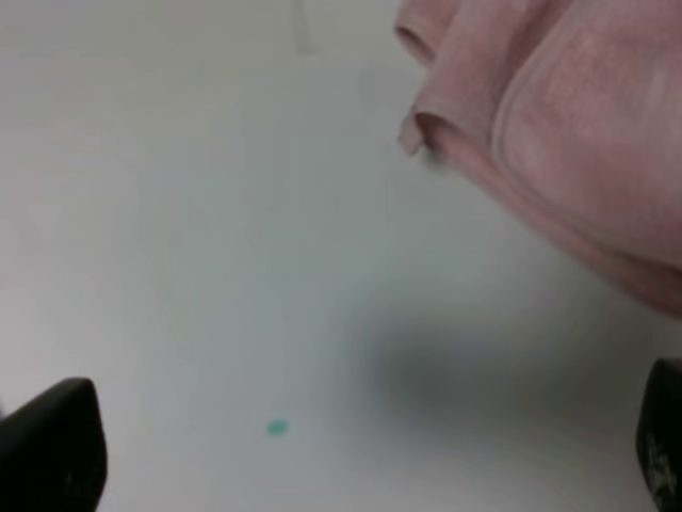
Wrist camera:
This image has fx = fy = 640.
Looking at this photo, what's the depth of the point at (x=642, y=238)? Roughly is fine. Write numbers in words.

Twenty-eight centimetres

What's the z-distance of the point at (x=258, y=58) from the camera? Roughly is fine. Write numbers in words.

Thirty centimetres

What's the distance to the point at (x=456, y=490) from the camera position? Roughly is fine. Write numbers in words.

Twenty-nine centimetres

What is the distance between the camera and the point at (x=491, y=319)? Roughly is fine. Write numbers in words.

Thirty centimetres

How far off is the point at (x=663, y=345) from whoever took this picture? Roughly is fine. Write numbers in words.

Thirty-one centimetres

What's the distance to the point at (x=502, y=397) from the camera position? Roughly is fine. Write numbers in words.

Thirty centimetres

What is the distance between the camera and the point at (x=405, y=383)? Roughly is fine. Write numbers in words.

Twenty-nine centimetres

